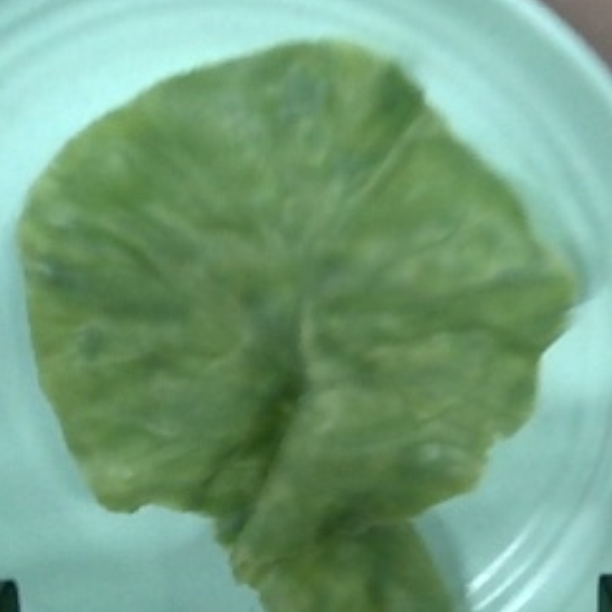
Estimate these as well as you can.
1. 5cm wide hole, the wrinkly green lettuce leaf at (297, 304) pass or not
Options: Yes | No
No
